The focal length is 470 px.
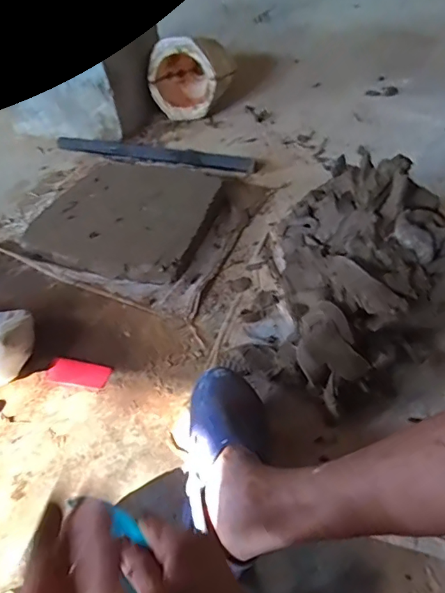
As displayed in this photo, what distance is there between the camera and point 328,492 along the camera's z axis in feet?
1.53

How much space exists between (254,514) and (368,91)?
4.199 feet

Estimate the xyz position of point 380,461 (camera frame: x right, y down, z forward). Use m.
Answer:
(0.149, 0.155, 0.444)

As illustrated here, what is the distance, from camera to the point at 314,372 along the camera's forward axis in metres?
0.67

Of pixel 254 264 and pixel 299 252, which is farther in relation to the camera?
pixel 254 264

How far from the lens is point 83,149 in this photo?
1.27 m

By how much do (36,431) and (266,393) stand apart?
350 millimetres

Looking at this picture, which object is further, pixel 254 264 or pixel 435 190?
pixel 435 190

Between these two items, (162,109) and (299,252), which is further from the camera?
(162,109)

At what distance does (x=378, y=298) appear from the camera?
62.5 centimetres

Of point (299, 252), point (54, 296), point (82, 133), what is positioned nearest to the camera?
point (299, 252)

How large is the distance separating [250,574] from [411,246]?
18.50 inches

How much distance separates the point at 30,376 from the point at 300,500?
498mm

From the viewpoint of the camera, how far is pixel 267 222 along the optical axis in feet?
3.29

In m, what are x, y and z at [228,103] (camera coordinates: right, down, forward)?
(0.018, -0.566, 1.383)

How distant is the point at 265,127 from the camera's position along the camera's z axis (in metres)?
1.28

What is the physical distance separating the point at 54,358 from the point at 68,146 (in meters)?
0.74

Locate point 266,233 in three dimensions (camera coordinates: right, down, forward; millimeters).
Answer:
(90, -129, 971)

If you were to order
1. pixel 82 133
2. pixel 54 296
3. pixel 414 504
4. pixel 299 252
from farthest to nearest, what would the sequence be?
pixel 82 133 > pixel 54 296 > pixel 299 252 > pixel 414 504

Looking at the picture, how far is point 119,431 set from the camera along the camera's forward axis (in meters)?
0.70

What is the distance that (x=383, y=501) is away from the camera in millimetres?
428

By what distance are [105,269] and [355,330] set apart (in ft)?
1.67

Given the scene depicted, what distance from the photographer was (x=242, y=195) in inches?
41.05
